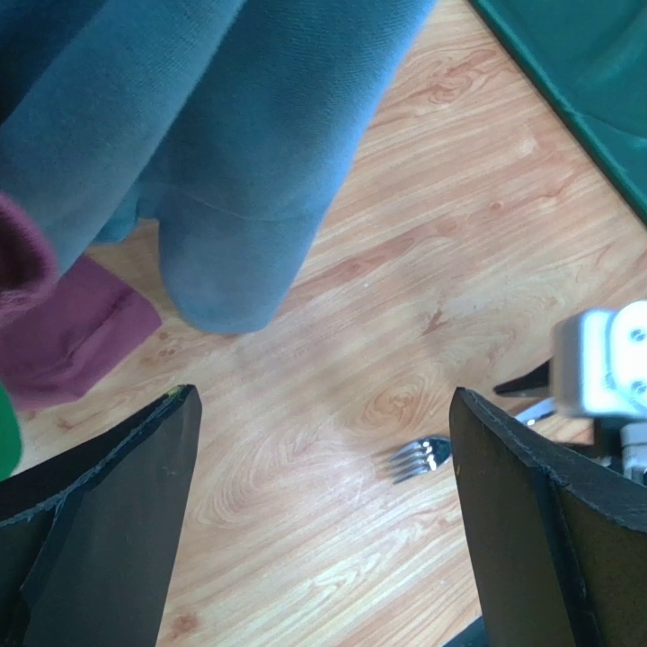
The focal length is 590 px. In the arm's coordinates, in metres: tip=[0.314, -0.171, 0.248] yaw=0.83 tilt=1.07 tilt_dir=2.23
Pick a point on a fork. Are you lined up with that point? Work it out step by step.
Fork: at (420, 456)
Where the gripper would land, going straight down: (211, 417)
Error right in the image ≈ 0.150 m
Error up in the image ≈ -0.024 m
Image right, in the arm's axes = (cos(yaw), sin(yaw)) = (cos(0.83), sin(0.83)) = (0.675, 0.738)
Image up, in the arm's axes = (-sin(yaw), cos(yaw)) = (-0.738, 0.675)
Move = error right · image right + error up · image up = 0.150 · (0.675, 0.738) + (-0.024) · (-0.738, 0.675) = (0.119, 0.094) m
Target = tip + move = (0.314, -0.171) + (0.119, 0.094) = (0.433, -0.077) m
Length of the move = √(0.119² + 0.094²) = 0.152 m
Lined up (within 0.02 m)? 0.152 ≥ 0.02, so no
